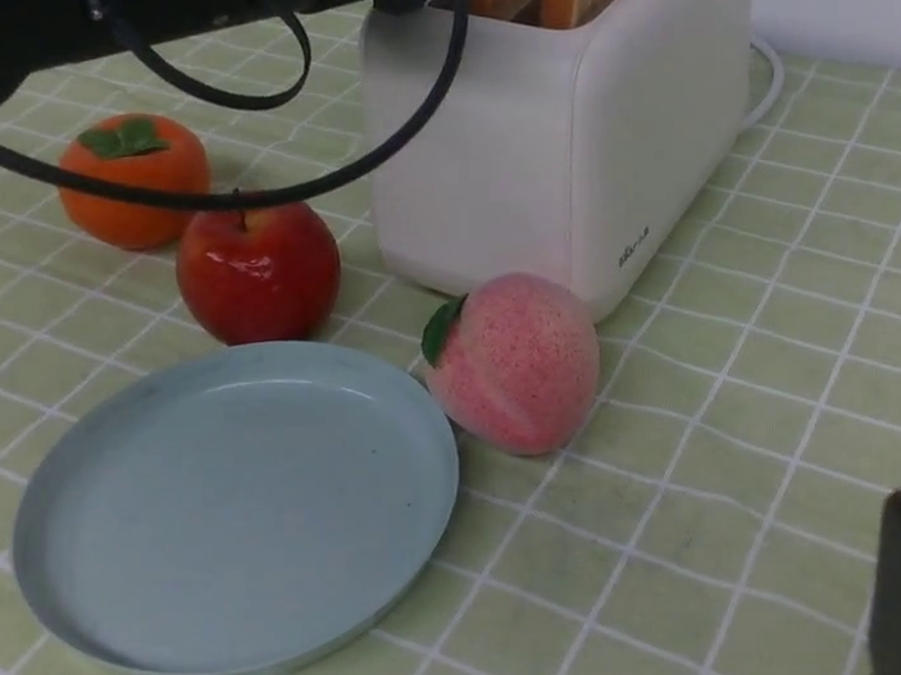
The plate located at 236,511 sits 50.7 centimetres from the camera.
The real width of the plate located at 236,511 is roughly 18.4 centimetres.
